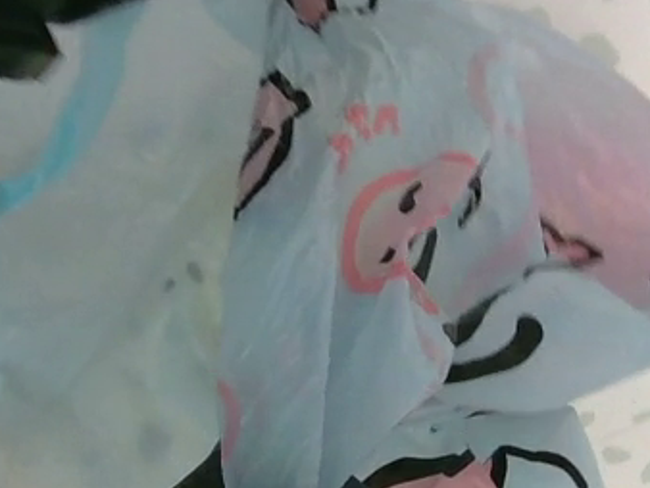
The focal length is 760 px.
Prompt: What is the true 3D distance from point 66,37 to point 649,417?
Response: roughly 12.0 inches

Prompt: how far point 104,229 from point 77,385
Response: roughly 2.7 inches

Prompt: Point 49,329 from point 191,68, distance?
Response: roughly 4.9 inches

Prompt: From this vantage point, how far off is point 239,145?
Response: roughly 12.4 inches

